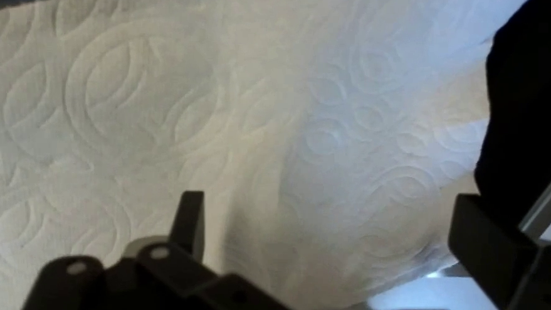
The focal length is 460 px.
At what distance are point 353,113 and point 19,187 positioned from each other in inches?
5.31

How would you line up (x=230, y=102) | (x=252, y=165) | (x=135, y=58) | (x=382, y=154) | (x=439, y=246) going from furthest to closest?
(x=439, y=246)
(x=382, y=154)
(x=252, y=165)
(x=230, y=102)
(x=135, y=58)

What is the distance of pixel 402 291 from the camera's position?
0.285 meters

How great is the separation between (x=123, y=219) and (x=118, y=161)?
29 millimetres

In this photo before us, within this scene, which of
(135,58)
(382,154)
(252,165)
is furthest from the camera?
(382,154)

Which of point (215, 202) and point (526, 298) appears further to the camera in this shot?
point (215, 202)

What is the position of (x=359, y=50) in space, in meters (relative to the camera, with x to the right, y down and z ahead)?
(0.031, -0.040, 0.178)

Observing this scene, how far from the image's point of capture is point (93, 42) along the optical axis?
145mm

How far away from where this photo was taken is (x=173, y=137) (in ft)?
0.572

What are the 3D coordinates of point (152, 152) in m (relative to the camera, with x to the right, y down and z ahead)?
(-0.048, -0.001, 0.175)

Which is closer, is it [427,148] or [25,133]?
[25,133]

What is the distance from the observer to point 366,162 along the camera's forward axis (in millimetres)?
213

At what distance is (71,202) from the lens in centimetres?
17.7

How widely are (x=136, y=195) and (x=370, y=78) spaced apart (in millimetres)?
105

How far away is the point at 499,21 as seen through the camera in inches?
7.54

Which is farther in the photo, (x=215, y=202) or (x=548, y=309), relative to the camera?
(x=215, y=202)

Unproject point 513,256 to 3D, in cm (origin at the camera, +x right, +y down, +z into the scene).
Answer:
(6.4, 2.7, 13.0)

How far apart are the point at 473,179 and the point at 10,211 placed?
0.217 m

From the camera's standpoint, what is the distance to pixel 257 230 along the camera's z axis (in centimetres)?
21.6

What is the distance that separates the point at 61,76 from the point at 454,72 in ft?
0.509

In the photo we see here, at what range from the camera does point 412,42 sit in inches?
7.22

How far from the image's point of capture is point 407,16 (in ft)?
0.576
